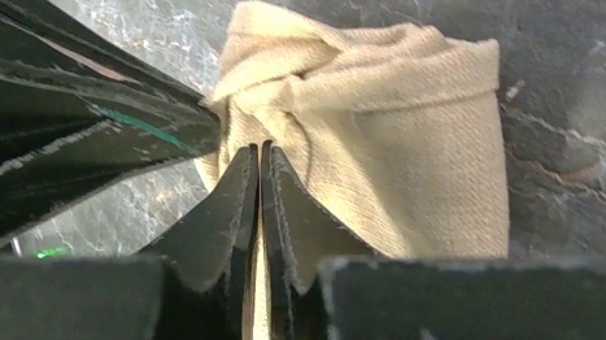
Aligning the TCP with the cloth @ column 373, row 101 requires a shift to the right.
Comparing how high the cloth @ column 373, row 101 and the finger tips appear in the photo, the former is higher.
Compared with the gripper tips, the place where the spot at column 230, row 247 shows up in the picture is lower.
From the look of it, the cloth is 13.4cm from the camera.
